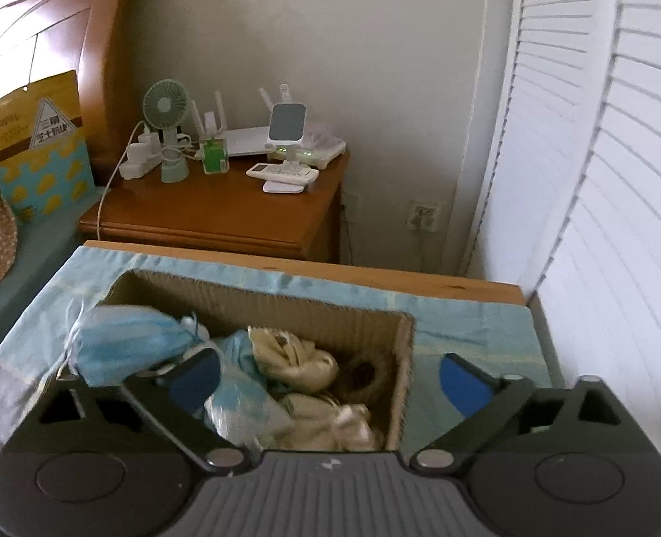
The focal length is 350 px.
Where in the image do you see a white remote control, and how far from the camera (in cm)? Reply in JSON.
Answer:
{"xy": [283, 172], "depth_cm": 63.7}

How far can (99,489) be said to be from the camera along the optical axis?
0.135 ft

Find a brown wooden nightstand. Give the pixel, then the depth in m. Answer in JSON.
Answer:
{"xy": [229, 213], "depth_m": 0.577}

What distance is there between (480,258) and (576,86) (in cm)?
49.6

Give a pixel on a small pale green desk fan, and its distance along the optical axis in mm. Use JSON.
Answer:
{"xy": [166, 106], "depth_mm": 605}

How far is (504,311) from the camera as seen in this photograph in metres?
0.33

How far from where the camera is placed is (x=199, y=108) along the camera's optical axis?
810 millimetres

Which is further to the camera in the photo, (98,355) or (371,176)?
(371,176)

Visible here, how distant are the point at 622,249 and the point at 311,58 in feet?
2.40

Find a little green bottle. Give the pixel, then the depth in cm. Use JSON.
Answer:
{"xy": [213, 156], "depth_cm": 66.9}

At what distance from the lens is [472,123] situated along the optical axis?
2.356ft

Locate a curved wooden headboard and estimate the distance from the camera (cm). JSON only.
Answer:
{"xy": [100, 41], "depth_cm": 56.3}

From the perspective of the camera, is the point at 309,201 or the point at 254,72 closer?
the point at 309,201

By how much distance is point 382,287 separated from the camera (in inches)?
13.89

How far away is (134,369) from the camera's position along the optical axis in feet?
0.66

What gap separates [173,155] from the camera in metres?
0.67

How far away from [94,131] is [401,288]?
0.78 meters

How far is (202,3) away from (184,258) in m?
0.69

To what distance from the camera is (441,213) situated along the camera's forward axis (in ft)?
2.94

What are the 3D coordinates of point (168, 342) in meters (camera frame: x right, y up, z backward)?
(-0.109, -0.050, -0.219)

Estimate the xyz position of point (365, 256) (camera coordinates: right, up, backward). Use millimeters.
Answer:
(100, 34, -1026)

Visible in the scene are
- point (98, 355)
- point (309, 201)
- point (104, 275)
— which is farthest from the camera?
point (309, 201)
